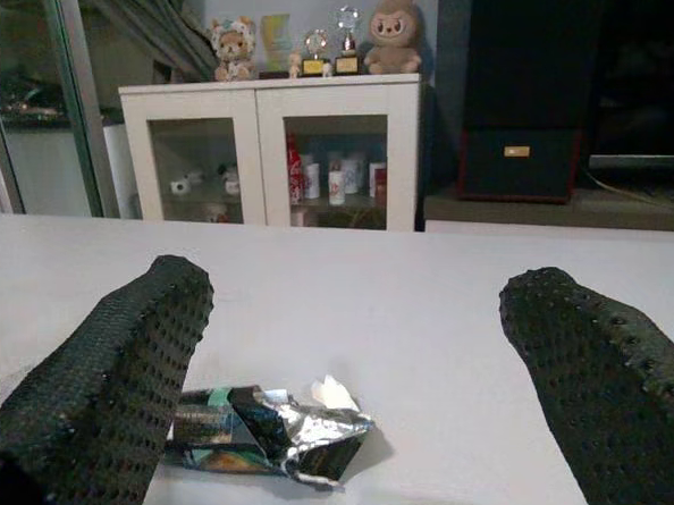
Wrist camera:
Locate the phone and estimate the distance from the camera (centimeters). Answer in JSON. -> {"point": null, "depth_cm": null}
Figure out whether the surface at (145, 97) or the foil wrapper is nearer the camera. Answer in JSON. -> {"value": "foil wrapper"}
